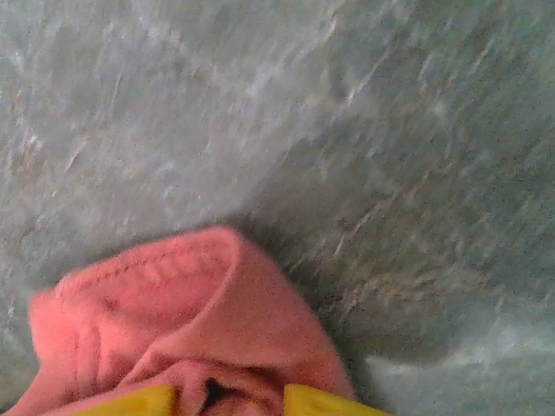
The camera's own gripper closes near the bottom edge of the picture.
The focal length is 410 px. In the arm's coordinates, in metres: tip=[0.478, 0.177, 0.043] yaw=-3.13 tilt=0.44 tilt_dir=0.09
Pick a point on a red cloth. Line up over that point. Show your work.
Red cloth: at (232, 342)
Going straight down, the gripper lands at: (232, 404)
Gap right in the image ≈ -0.002 m
Gap up in the image ≈ 0.014 m
Image right, in the arm's axes = (cos(yaw), sin(yaw)) = (cos(-3.13), sin(-3.13)) = (-1.000, -0.012)
Image up, in the arm's axes = (-sin(yaw), cos(yaw)) = (0.012, -1.000)
Move = gap right * image right + gap up * image up = -0.002 * (-1.000, -0.012) + 0.014 * (0.012, -1.000) = (0.002, -0.014) m
Goal = tip + move = (0.478, 0.177) + (0.002, -0.014) = (0.480, 0.163) m
Distance to move = sqrt(0.002^2 + (-0.014)^2) = 0.014 m
Lined up before moving (within 0.02 m)? 0.014 < 0.02, so yes
